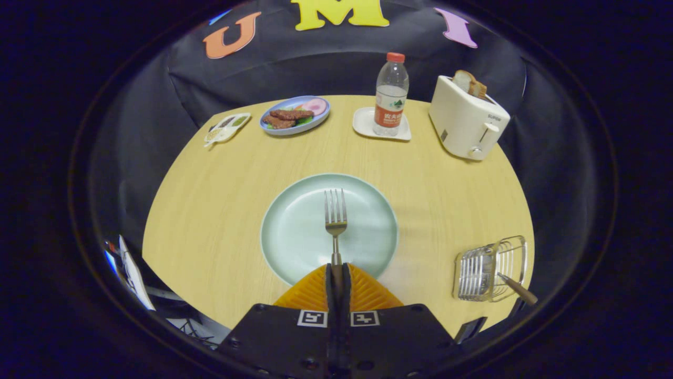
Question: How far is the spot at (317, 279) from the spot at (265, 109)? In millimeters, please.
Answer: roughly 627 millimeters

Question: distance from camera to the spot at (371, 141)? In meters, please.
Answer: roughly 0.368 meters

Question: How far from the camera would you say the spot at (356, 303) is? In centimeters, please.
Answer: roughly 7.6 centimeters

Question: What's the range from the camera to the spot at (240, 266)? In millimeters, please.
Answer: roughly 228 millimeters

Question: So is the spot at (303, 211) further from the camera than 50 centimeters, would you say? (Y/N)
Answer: N

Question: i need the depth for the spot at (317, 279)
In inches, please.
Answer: roughly 4.2 inches

